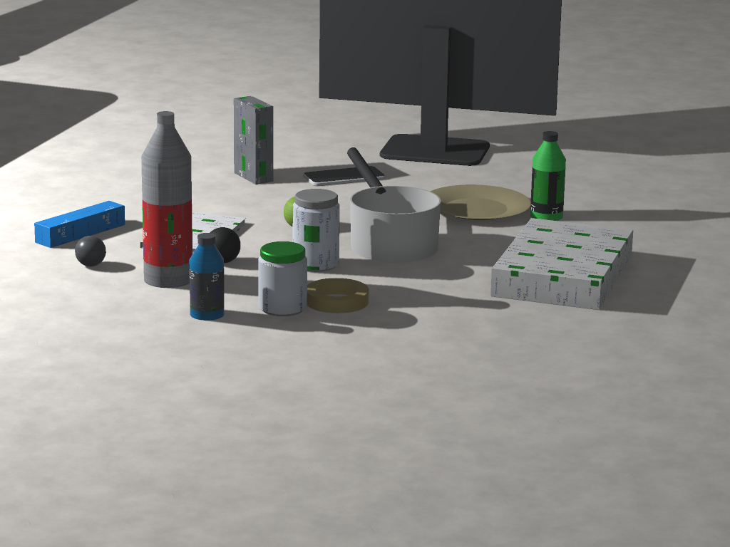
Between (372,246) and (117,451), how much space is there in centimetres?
93.8

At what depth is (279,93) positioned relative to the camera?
503.9 cm

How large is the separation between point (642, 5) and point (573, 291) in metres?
2.411

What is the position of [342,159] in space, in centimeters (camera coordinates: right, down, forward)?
(-4.8, -24.3, 454.7)

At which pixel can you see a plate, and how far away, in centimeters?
(480, 201), 427.8 centimeters

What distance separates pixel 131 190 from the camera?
4.326 meters

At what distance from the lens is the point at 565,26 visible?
5.719 metres

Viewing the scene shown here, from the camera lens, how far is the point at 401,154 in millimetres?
4558

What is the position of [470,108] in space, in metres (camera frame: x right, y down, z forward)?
(0.227, -0.354, 4.559)

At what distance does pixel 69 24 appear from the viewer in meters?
5.655

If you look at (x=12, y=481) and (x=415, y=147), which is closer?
(x=12, y=481)

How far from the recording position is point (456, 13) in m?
4.496

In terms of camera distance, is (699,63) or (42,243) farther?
(699,63)

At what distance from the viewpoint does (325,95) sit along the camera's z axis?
462.2 centimetres

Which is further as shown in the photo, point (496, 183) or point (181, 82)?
point (181, 82)

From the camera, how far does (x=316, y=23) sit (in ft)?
18.720

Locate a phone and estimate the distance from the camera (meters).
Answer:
[338,176], 4.410 meters

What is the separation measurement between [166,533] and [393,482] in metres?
0.355

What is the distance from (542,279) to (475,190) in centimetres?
61.1
